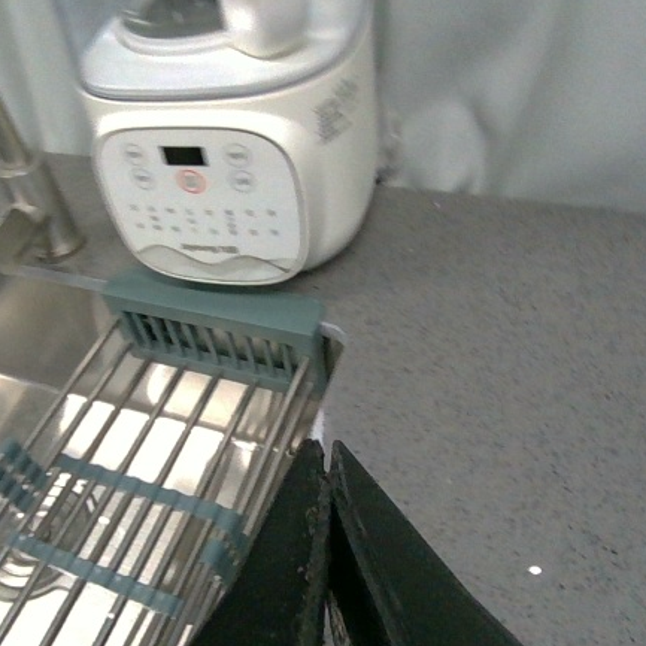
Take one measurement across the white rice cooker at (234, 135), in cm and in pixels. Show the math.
Real span ≈ 20.7 cm
Endpoints: (93, 135), (378, 135)
Span in pixels = 378 - 93 = 285 px
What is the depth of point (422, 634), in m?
0.061
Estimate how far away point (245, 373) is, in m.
0.511
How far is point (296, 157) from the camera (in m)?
0.369
